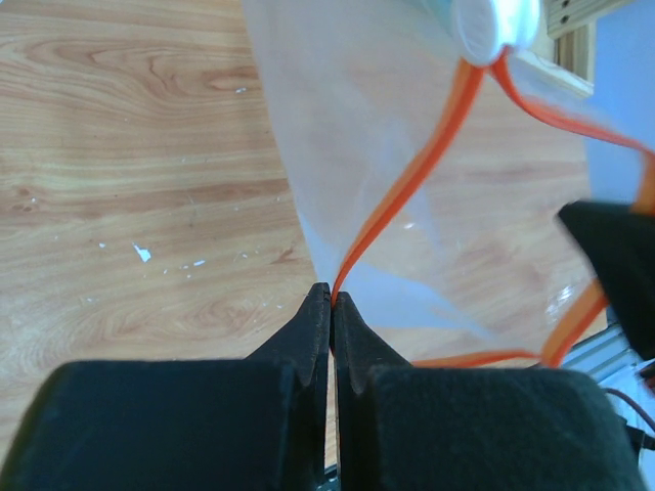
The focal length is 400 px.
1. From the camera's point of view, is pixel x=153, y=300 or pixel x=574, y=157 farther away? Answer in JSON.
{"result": "pixel x=574, y=157"}
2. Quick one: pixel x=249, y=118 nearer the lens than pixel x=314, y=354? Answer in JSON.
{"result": false}
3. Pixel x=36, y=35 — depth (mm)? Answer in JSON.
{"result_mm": 273}
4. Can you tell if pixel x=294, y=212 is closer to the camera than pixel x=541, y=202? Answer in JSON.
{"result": true}
